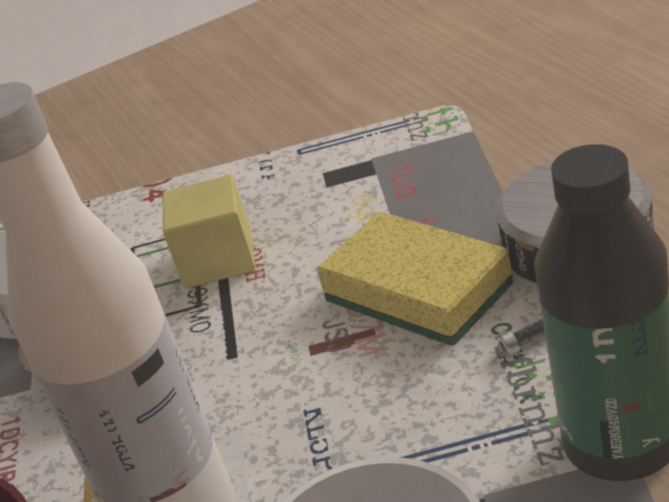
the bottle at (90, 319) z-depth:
48 centimeters
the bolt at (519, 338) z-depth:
62 centimeters
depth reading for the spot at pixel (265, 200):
79 centimeters
